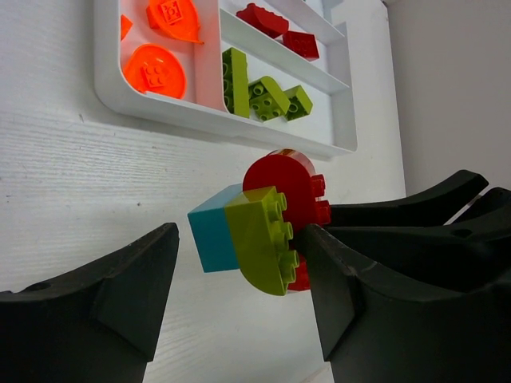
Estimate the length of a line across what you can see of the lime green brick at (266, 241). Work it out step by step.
Actual size ≈ 2.9 cm
Edges: (235, 249), (292, 236)
Apparent size = sqrt((292 - 235)^2 + (249 - 236)^2) = 58 px
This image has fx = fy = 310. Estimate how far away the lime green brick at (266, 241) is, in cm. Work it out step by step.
Depth = focal length * actual size / apparent size = 310 * 2.9 / 58 = 15.5 cm
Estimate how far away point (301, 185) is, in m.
0.17
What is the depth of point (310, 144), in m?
0.38
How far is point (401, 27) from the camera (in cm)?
76.5
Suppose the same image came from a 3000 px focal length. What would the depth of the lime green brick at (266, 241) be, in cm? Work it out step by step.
Depth = focal length * actual size / apparent size = 3000 * 2.9 / 58 = 150.0 cm
